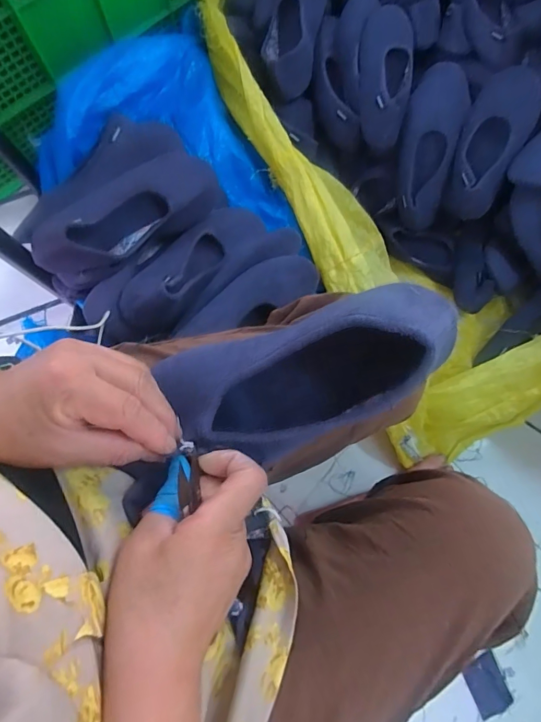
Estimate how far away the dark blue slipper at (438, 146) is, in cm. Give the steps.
Edges: (456, 63), (405, 227)
Physical size across the view ≈ 31.0 cm
Size in pixels = √((456 - 405)² + (227 - 63)²) = 172 px
Focal length ≈ 420 px
Depth = focal length · physical size / size in pixels = 420 · 31.0 / 172 = 75.7 cm
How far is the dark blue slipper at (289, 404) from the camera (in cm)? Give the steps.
Edges: (129, 519), (452, 305)
Physical size across the view ≈ 26.1 cm
Size in pixels = √((452 - 129)² + (519 - 305)²) = 387 px
Depth = focal length · physical size / size in pixels = 420 · 26.1 / 387 = 28.3 cm
